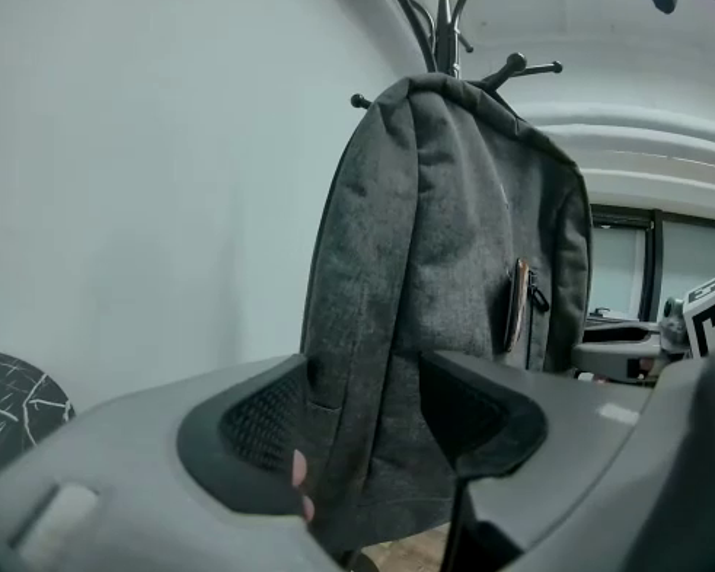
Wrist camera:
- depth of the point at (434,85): 4.4 inches
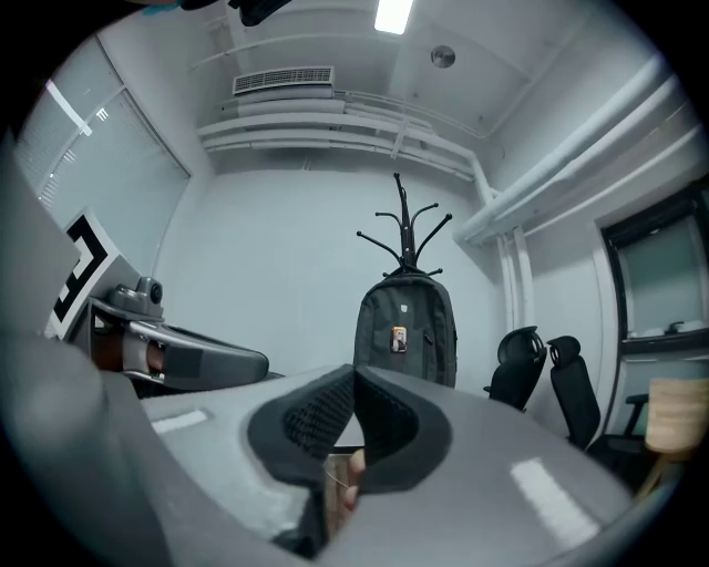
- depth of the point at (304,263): 51.8 inches
